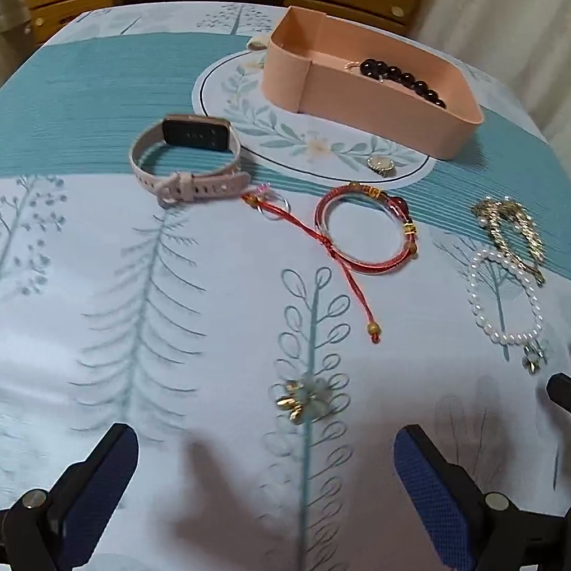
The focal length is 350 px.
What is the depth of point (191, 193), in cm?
17.4
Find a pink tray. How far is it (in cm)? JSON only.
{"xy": [312, 47], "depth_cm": 25.1}
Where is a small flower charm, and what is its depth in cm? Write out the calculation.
Pixel: (306, 399)
Edge pixels: (279, 408), (330, 391)
Span in pixels = sqrt((330 - 279)^2 + (408 - 391)^2) = 54 px
True span ≈ 2.6 cm
Depth = focal length * true span / span in pixels = 350 * 2.6 / 54 = 16.9 cm
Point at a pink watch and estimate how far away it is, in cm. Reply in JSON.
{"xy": [184, 130], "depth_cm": 18.4}
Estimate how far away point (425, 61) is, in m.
0.228
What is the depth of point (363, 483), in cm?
14.8
